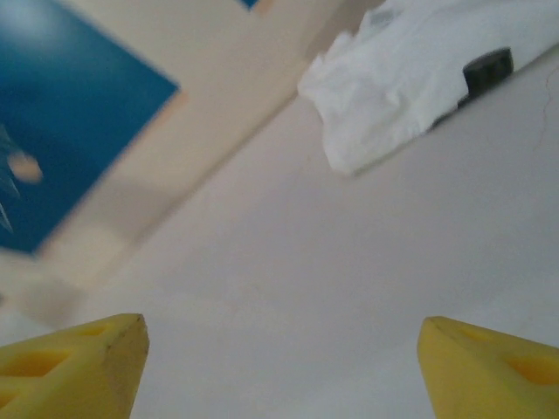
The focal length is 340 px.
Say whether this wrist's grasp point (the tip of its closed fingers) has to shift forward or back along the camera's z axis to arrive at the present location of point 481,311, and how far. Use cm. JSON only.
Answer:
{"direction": "forward", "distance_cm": 15.6}

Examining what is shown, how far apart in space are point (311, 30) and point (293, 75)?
6.2 centimetres

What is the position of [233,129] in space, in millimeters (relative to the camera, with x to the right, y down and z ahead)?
(-66, -119, 509)

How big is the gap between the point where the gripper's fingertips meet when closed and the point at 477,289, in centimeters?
22.3

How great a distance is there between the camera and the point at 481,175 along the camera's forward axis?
0.286 metres

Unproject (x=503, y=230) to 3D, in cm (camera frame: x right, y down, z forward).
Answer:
(17.3, 1.6, 26.0)

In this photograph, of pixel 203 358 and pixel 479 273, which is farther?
pixel 203 358

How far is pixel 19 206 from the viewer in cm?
50.7

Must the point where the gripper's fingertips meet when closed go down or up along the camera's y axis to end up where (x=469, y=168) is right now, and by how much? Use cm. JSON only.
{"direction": "up", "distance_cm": 6.9}

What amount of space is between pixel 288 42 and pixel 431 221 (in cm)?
28.8

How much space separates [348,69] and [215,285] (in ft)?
1.004

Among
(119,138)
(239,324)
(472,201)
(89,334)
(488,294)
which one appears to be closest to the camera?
(89,334)

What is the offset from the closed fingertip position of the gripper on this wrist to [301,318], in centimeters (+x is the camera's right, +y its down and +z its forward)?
(2.3, 7.6, 25.2)

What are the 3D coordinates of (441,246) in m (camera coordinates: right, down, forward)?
(0.137, 0.031, 0.285)

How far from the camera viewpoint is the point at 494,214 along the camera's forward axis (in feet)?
0.881

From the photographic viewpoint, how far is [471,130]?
30.6 cm

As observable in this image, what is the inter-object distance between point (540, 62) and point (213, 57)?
0.337 m

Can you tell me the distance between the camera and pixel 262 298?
39.0cm

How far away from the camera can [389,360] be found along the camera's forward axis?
0.912 feet

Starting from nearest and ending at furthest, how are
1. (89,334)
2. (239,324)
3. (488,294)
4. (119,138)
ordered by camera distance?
1. (89,334)
2. (488,294)
3. (239,324)
4. (119,138)

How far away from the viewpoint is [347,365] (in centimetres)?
29.9

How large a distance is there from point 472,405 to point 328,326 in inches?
10.37

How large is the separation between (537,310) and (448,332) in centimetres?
20.6

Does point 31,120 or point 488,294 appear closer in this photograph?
point 488,294

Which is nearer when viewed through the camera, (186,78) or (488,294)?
(488,294)

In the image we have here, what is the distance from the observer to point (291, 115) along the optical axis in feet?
1.568

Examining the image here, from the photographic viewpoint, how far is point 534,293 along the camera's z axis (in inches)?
9.22
